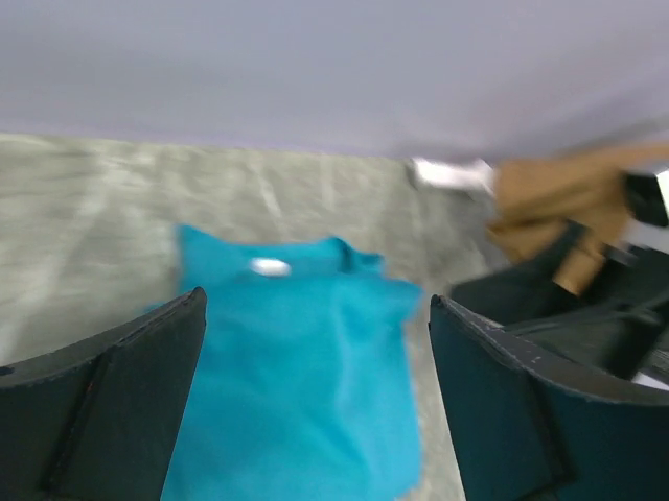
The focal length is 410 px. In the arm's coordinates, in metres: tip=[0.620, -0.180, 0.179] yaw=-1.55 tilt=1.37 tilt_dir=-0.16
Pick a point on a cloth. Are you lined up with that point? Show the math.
Cloth: pixel (300, 411)
Going straight down, the gripper lands at: (155, 352)
Gap right in the picture ≈ 0.092 m
Gap up in the picture ≈ -0.031 m
Picture right, in the arm's axes = (cos(yaw), sin(yaw)) = (cos(-1.55), sin(-1.55)) = (0.021, -1.000)
Picture up, in the arm's axes = (-sin(yaw), cos(yaw)) = (1.000, 0.021)
Move = gap right × picture right + gap up × picture up = 0.092 × (0.021, -1.000) + (-0.031) × (1.000, 0.021) = (-0.029, -0.093) m
Goal = tip + move = (0.620, -0.180) + (-0.029, -0.093) = (0.591, -0.273) m
Length of the move = √((-0.029)² + (-0.093)²) = 0.097 m
Lined up (within 0.02 m)? 0.097 ≥ 0.02, so no
